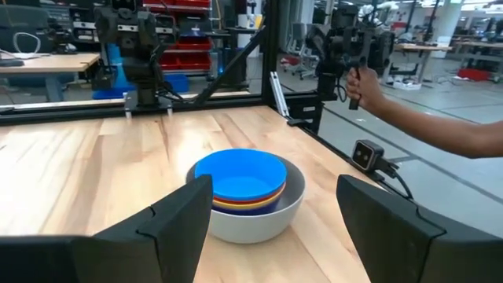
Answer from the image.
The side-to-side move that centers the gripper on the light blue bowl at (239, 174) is 3.2cm to the left.
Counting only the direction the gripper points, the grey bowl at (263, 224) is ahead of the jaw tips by 13.9cm.
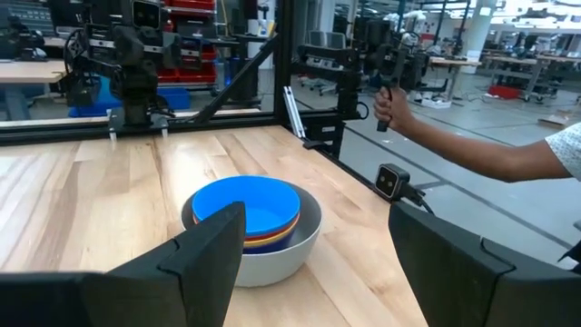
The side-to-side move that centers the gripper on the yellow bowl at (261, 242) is 4.0cm to the left.
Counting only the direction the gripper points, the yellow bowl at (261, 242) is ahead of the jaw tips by 14.3cm.
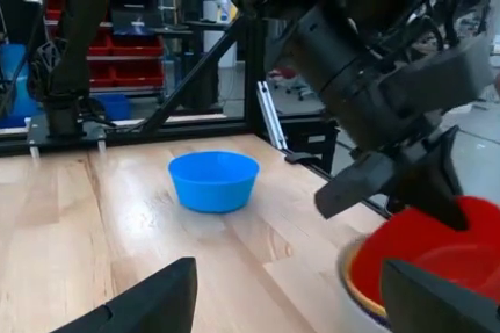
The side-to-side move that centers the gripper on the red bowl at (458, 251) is 14.8cm to the right.
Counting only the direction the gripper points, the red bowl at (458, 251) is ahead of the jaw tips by 17.1cm.
